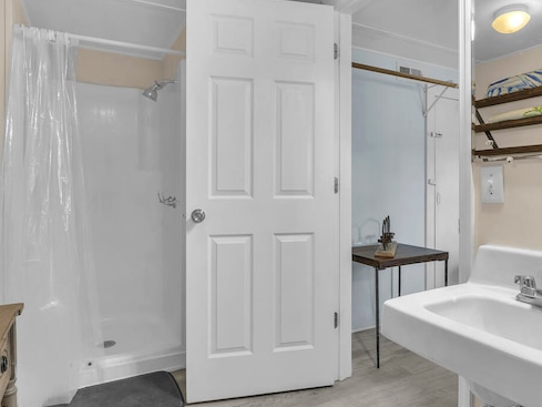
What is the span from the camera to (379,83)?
2879mm

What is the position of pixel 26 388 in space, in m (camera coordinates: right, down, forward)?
(-1.18, 0.89, 1.80)

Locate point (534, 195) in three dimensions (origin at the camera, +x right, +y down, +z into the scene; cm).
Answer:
(88, -3, 120)

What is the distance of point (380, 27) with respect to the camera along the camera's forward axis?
2466mm

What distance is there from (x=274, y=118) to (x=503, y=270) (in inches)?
49.7

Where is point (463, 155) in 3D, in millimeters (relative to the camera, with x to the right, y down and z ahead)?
(750, -186, 1406)

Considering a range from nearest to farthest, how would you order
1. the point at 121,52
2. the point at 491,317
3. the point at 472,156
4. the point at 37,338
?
1. the point at 491,317
2. the point at 472,156
3. the point at 37,338
4. the point at 121,52

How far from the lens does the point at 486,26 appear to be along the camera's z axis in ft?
4.32

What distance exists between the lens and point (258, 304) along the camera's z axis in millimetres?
1967

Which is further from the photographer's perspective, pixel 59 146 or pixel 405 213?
pixel 405 213

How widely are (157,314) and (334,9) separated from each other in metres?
2.48

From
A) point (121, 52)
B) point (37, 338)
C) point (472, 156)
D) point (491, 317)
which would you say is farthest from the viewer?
point (121, 52)

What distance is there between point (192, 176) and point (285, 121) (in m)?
0.58

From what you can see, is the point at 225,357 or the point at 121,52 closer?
the point at 225,357

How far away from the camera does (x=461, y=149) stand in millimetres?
1409

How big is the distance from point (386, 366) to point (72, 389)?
5.87 feet

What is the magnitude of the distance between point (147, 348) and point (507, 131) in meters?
2.22

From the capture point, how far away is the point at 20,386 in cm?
179

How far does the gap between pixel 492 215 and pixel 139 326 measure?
2444 mm

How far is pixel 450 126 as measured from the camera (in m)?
3.18

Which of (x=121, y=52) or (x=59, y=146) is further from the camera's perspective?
(x=121, y=52)

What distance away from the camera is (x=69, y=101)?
1.91m

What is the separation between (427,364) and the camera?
2.34m
